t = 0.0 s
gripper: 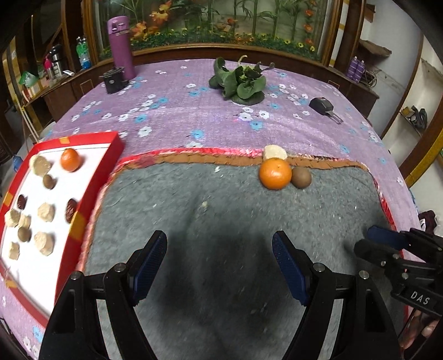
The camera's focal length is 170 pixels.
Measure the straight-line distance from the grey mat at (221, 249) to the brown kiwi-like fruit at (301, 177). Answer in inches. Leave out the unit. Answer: 4.3
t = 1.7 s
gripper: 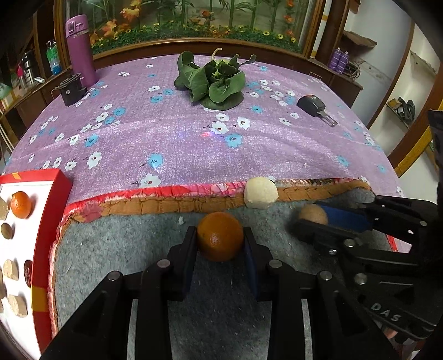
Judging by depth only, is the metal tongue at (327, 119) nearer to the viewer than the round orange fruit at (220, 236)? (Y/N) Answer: N
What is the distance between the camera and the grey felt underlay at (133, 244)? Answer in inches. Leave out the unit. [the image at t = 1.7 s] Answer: 4.5
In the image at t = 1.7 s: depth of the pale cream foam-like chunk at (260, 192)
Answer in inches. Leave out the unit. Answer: 5.2
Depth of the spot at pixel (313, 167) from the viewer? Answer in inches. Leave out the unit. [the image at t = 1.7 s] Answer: 7.2
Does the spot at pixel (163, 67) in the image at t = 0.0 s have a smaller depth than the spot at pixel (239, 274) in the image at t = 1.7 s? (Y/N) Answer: N
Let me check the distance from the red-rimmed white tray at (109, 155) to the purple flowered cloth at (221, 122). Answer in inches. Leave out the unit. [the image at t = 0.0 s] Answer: 6.7
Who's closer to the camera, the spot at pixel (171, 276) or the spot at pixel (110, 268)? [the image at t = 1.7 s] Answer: spot at pixel (171, 276)
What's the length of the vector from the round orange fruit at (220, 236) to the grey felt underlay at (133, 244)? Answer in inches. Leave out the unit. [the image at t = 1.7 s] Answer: 2.8
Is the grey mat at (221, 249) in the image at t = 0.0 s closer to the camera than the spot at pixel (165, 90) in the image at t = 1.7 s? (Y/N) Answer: Y
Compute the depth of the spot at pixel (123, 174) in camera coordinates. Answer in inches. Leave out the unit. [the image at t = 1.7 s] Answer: 6.2
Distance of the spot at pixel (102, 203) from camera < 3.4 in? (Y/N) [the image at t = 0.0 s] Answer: N
